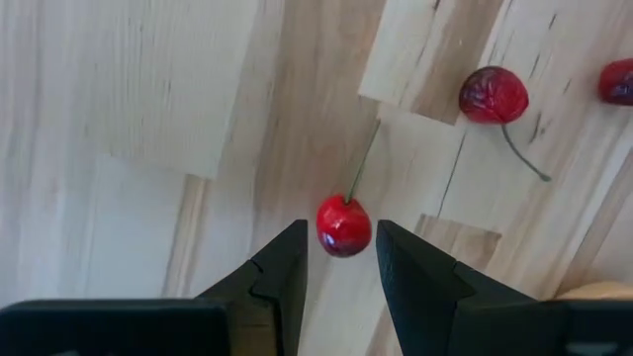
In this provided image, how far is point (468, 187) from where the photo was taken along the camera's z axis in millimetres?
139

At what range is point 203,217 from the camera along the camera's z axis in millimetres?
126

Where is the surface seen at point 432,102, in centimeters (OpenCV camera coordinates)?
(4.5, -3.1, 12.7)

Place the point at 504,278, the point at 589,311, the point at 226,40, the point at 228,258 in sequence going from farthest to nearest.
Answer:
the point at 504,278
the point at 228,258
the point at 226,40
the point at 589,311

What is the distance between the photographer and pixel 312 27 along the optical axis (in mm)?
113

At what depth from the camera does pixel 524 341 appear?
0.142ft

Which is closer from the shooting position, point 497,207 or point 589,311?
point 589,311

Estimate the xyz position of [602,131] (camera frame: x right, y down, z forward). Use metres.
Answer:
(0.128, -0.023, 0.143)

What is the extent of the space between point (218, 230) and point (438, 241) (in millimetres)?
97

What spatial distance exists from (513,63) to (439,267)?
0.331 feet

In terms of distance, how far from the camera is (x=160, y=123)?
115mm

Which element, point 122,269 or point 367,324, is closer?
point 122,269

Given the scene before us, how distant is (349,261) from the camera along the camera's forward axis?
0.141 m

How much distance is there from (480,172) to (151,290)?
0.485 feet

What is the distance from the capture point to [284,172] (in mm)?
126

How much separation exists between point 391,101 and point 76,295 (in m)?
0.148

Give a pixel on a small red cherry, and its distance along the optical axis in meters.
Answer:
(343, 226), 0.113 meters

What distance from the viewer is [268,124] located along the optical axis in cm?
12.0
